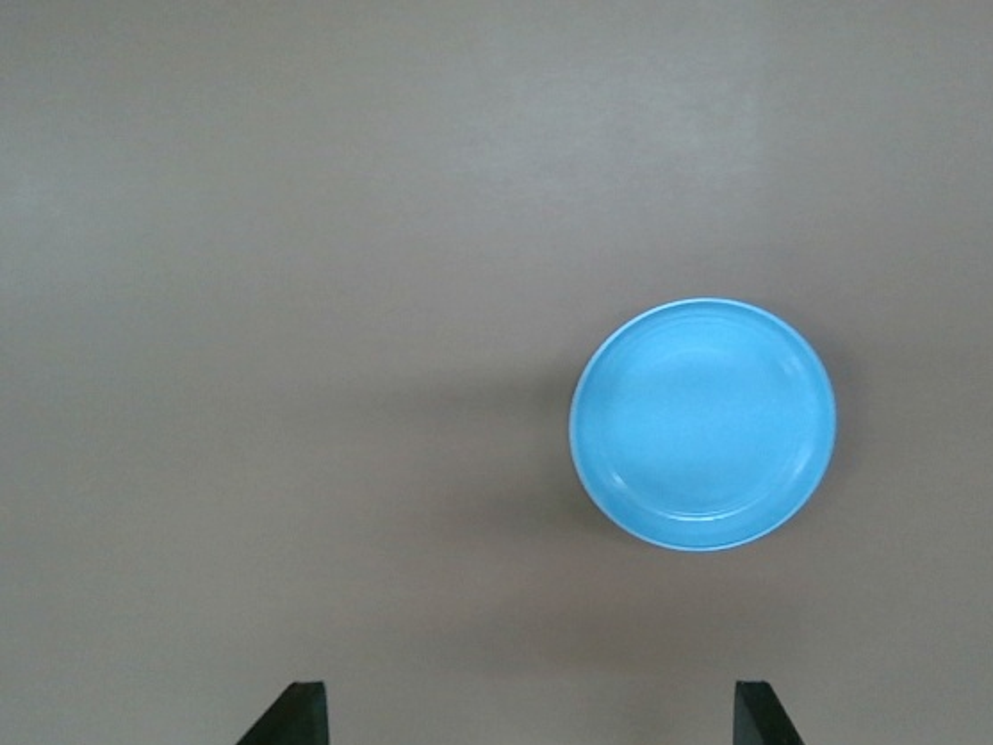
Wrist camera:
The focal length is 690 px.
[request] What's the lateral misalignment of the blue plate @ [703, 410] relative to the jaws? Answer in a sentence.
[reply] The horizontal offset in the image from the tool tip to the blue plate @ [703, 410] is 108 millimeters to the right.
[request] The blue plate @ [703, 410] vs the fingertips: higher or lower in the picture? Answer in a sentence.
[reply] The blue plate @ [703, 410] is higher in the picture.
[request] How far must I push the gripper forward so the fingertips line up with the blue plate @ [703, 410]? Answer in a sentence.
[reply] Counting only the direction the gripper points, the blue plate @ [703, 410] is ahead of the jaw tips by 377 millimeters.
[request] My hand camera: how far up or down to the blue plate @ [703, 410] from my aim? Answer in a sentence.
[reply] To line the gripper up with the blue plate @ [703, 410] in its own frame, it must move 48 millimeters up.
